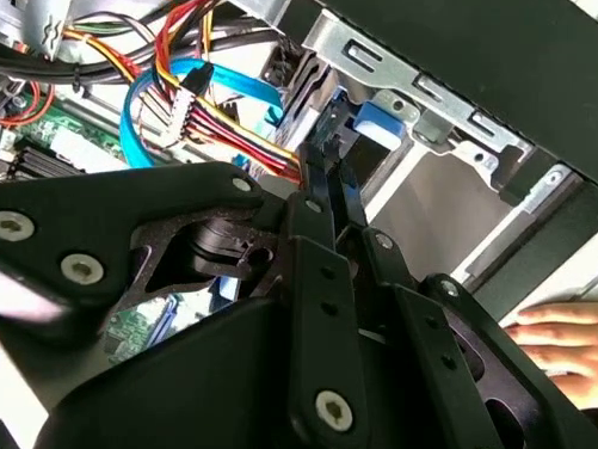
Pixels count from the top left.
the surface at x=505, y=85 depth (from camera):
5.5 in
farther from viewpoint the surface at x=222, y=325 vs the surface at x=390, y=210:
the surface at x=390, y=210
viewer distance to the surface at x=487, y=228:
7.0 in
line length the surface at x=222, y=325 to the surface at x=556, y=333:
15.5 in
